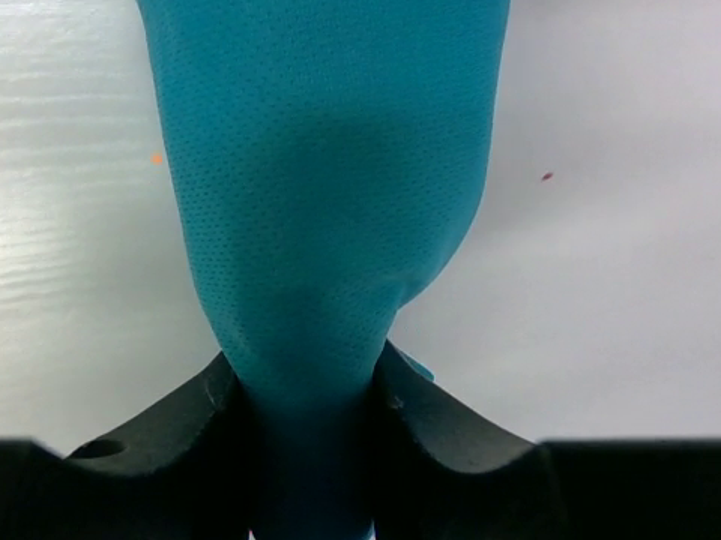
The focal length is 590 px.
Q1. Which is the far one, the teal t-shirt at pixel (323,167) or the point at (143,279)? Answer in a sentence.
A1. Measured from the camera, the farther of the teal t-shirt at pixel (323,167) and the point at (143,279) is the point at (143,279).

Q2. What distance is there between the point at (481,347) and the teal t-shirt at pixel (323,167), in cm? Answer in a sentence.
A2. A straight line from the point at (481,347) to the teal t-shirt at pixel (323,167) would be 12.3cm long.

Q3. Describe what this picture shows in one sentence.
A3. A piece of teal fabric with a fine dotted texture is bunched between two black gripper fingers above a pale surface with a couple of tiny coloured specks on it.

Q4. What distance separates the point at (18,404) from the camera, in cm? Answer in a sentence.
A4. The range from the camera to the point at (18,404) is 15.0cm.

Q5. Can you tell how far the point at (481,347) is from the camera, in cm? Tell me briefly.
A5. The point at (481,347) lies at roughly 20.6cm from the camera.

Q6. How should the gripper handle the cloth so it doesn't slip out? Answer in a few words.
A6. Keep it firmly pinched and move slowly.

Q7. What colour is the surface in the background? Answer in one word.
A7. White

